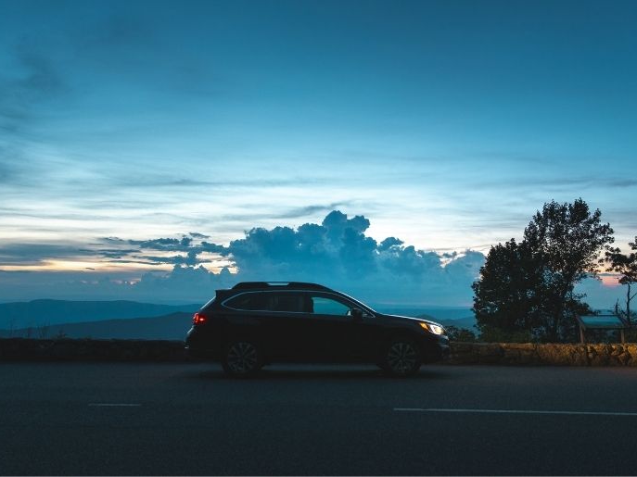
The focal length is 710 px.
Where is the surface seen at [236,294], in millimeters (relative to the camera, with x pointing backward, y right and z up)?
(-14227, -1629, -1113)

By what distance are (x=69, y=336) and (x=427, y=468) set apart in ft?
44.9

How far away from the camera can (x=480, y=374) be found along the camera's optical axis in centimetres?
1425

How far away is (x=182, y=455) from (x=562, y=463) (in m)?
3.71

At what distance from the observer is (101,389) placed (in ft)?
39.6

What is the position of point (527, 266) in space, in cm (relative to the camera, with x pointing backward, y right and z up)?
(-5739, 1694, -226)

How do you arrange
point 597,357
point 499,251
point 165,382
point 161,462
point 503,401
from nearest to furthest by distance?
point 161,462
point 503,401
point 165,382
point 597,357
point 499,251

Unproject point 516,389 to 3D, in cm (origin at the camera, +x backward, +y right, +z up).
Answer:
(-1185, 333, -254)

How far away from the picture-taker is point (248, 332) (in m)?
13.9

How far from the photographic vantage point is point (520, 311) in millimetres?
55810

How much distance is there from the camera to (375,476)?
6343mm

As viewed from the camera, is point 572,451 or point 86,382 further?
point 86,382

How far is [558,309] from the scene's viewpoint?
56718 mm

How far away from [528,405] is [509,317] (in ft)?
154

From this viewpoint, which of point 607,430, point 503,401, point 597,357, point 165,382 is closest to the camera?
point 607,430

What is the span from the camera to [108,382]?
43.1ft

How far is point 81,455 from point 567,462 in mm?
4796

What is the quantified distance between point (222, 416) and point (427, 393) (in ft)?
12.1

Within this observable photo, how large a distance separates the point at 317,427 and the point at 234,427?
1.00 metres

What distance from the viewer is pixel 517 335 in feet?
71.6

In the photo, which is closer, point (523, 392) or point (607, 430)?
point (607, 430)

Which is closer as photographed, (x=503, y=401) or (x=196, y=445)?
(x=196, y=445)

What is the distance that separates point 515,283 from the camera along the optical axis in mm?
56472
